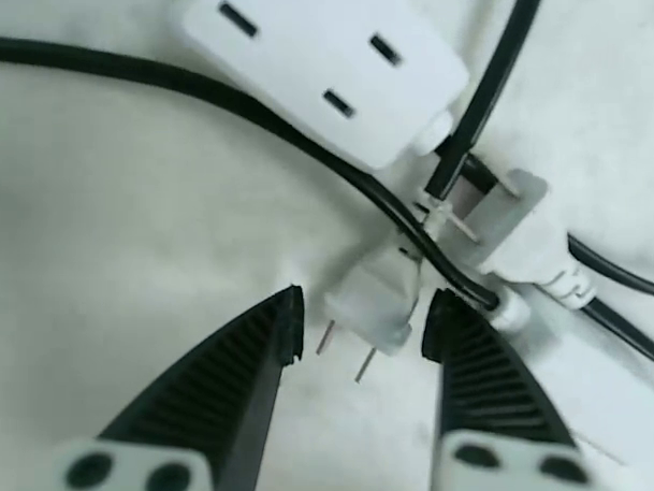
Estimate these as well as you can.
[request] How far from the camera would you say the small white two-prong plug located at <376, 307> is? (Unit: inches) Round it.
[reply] 5
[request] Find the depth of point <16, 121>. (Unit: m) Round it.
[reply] 0.12
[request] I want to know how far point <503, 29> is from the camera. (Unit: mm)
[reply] 101
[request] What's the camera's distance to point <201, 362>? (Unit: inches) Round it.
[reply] 4
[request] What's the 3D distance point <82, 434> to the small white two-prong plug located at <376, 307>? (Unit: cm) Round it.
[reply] 11
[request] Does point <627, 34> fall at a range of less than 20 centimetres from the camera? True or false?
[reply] true
